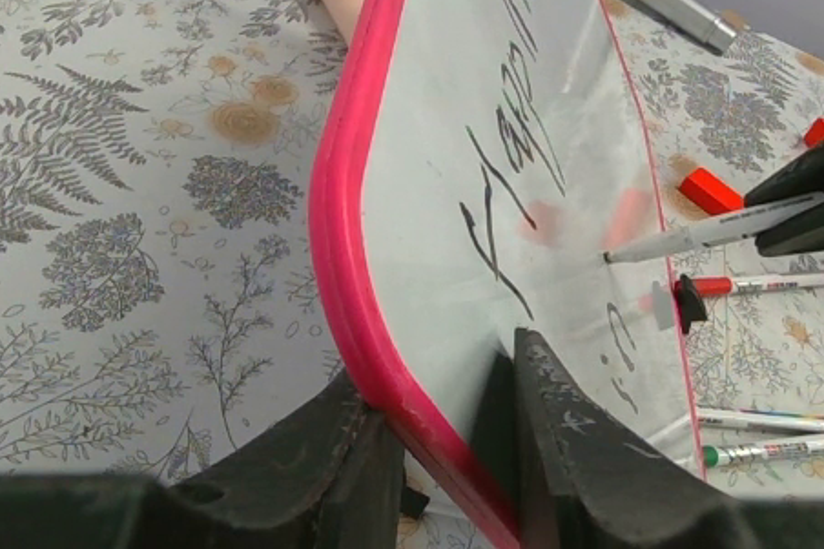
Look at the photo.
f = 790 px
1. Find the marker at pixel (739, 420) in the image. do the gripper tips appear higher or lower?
Higher.
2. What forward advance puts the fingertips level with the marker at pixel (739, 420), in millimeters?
120 millimeters.
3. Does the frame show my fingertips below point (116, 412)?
No.
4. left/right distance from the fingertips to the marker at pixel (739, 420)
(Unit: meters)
Right 0.149 meters.
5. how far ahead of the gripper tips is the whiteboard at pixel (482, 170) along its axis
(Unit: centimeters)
3.9 centimeters.
